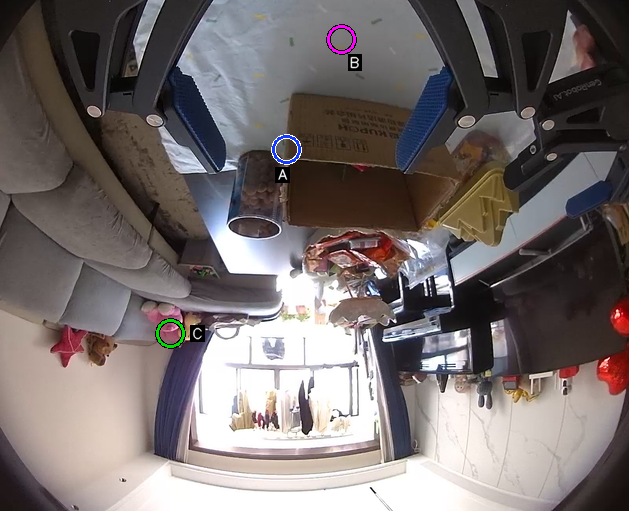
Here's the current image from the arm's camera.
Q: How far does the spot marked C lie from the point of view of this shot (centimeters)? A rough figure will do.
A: Approximately 213 cm.
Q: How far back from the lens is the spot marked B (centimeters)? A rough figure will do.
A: Approximately 23 cm.
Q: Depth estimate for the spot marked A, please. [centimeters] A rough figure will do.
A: Approximately 26 cm.
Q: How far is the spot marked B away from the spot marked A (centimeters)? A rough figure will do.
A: Approximately 17 cm.
